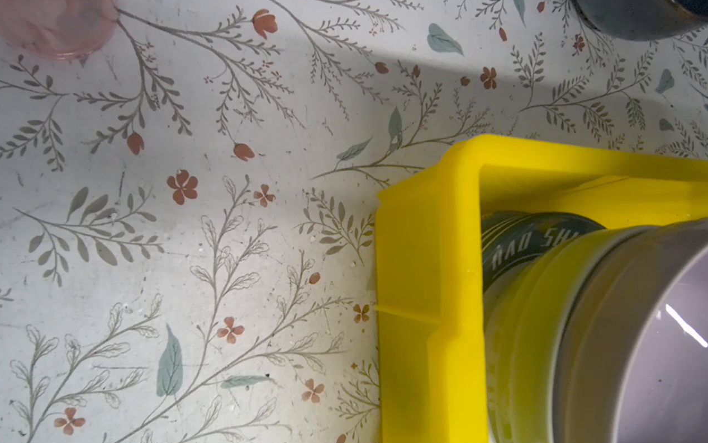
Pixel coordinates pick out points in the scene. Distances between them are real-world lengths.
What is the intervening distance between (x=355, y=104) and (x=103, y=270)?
0.175 m

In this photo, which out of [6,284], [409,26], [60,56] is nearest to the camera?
[6,284]

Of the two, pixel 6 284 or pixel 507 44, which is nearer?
pixel 6 284

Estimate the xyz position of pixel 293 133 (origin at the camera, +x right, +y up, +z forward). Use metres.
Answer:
(-0.038, 0.049, 0.234)

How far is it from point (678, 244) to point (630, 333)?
0.044m

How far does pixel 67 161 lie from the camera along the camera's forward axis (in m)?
0.179

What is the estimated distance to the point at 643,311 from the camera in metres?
0.145

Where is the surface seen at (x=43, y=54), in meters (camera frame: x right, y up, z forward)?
(-0.153, 0.077, 0.179)

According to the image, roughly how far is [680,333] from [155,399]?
0.900 ft

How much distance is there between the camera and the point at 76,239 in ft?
0.581

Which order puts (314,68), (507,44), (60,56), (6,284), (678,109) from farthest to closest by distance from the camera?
(678,109) → (507,44) → (314,68) → (60,56) → (6,284)

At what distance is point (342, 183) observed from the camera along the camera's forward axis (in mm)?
245

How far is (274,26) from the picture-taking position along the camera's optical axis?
236 millimetres

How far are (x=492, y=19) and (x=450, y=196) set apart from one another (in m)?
0.214

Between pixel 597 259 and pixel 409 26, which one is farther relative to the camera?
pixel 409 26

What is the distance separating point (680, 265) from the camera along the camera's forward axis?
14.9cm

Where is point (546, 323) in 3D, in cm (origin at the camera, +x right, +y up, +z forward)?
(8.4, -4.3, 17.4)

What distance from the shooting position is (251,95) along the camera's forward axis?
0.225 metres

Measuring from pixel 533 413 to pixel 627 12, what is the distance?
29.9 centimetres

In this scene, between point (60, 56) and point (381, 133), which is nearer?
point (60, 56)

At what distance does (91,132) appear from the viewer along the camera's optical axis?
186 mm

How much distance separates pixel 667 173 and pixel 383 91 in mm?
163

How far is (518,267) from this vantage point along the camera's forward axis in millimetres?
236
